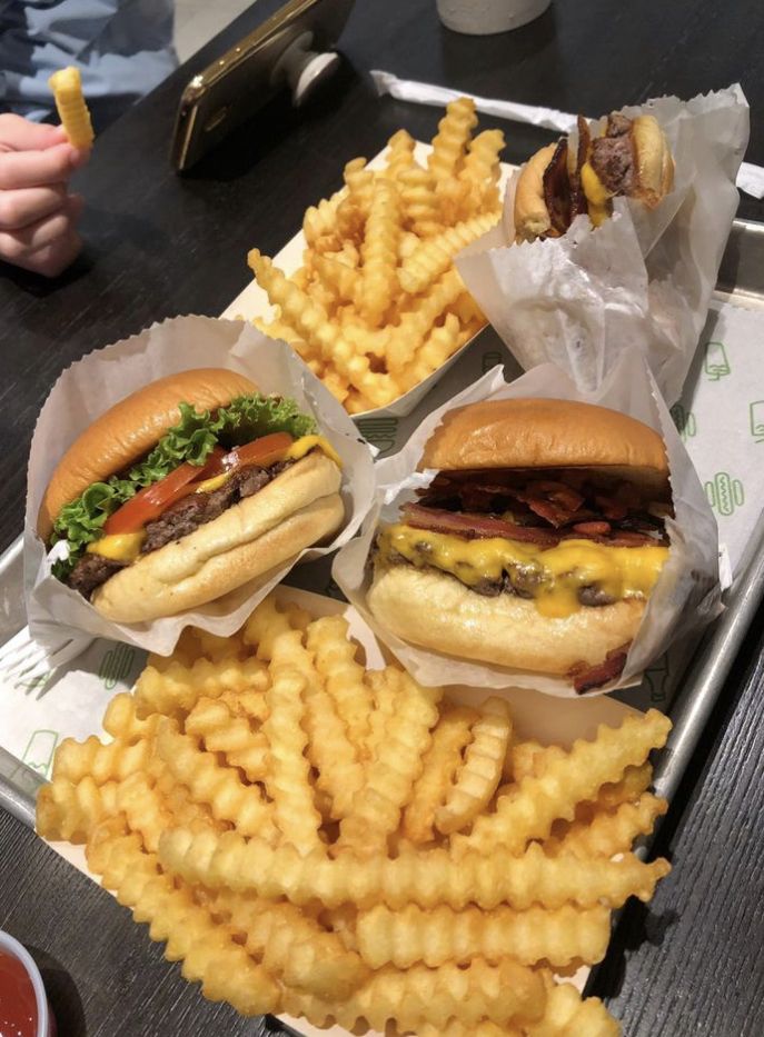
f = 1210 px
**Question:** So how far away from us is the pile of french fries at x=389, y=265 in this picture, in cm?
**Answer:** 42.4 centimeters

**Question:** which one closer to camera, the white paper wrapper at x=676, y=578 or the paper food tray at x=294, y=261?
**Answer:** the white paper wrapper

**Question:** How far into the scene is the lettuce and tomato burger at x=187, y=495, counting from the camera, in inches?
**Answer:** 14.6 inches

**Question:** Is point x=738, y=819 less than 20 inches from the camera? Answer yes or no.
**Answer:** yes

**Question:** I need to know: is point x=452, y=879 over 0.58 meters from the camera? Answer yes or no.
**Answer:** no

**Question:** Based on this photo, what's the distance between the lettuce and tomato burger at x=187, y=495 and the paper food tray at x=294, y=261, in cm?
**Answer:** 15.9 centimeters

